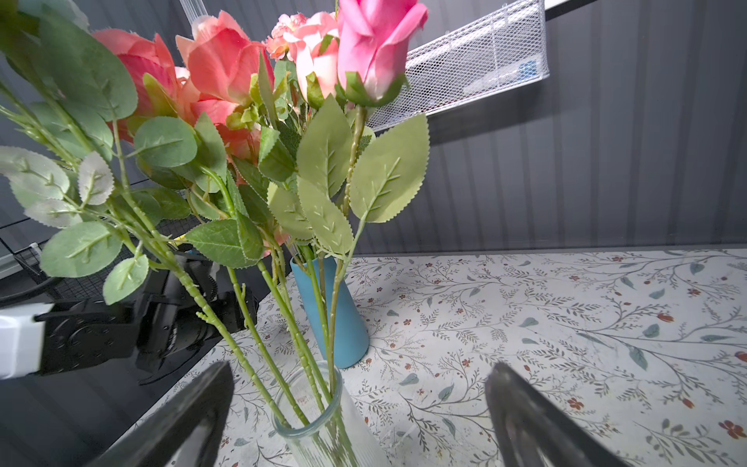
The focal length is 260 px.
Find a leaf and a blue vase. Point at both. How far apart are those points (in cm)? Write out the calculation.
Leaf: pixel (392, 162), depth ≈ 16.2 cm
Blue vase: pixel (351, 334), depth ≈ 47.8 cm
Gap in the image plane ≈ 22.4 cm
Depth gap = 47.8 - 16.2 = 31.6 cm
Straight-line distance = √(gap in the image plane² + depth gap²) = √(22.4² + 31.6²) = 38.7 cm
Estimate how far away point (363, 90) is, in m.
0.14
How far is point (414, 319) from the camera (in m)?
0.55
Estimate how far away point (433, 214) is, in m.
0.72
